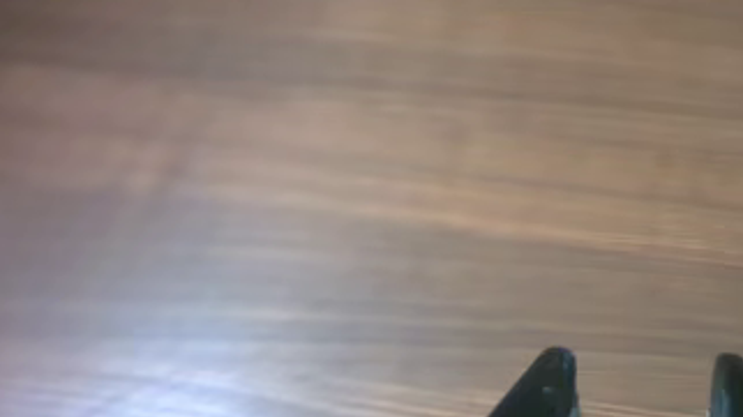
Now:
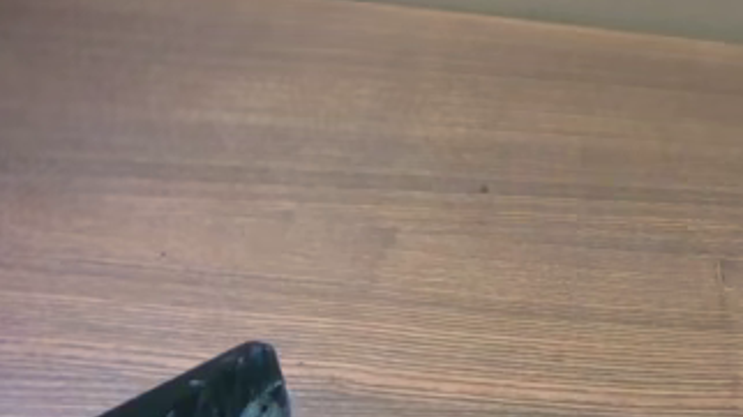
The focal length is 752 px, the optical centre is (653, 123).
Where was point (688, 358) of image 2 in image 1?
[631, 216]
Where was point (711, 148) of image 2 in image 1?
[667, 64]
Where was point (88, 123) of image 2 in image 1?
[262, 37]
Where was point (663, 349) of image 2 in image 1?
[618, 210]
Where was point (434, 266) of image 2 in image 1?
[490, 152]
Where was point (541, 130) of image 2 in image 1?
[553, 46]
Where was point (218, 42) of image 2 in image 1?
out of view
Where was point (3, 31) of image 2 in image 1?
out of view
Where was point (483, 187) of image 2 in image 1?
[516, 95]
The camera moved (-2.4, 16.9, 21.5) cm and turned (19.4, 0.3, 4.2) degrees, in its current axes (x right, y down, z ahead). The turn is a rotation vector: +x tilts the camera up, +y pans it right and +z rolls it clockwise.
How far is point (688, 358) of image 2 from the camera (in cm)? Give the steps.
Match in image 1: (631, 216)
Lens distortion: small
Without the rotation = (631, 216) rotated by (-19.4, -0.3, -4.2) degrees = (642, 499)
Parallax in y = 499 - 358 = 141 px
Pixels from centre = 499 - 123 = 376 px
Depth = (focal length · move down - pixels from centre · move ahead) / parallax = (752 · 16.9 - 376 · 21.5) / 141 = (12708.8 - 8084) / 141 = 4624.8 / 141 = 32.8 cm
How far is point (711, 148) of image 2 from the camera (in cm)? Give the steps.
Match in image 1: (667, 64)
Lens distortion: small
Without the rotation = (667, 64) rotated by (-19.4, -0.3, -4.2) degrees = (669, 322)
Parallax in y = 322 - 148 = 174 px
Pixels from centre = 322 - 123 = 199 px
Depth = (focal length · move down - pixels from centre · move ahead) / parallax = (752 · 16.9 - 199 · 21.5) / 174 = (12708.8 - 4278.5) / 174 = 8430.3 / 174 = 48.4 cm
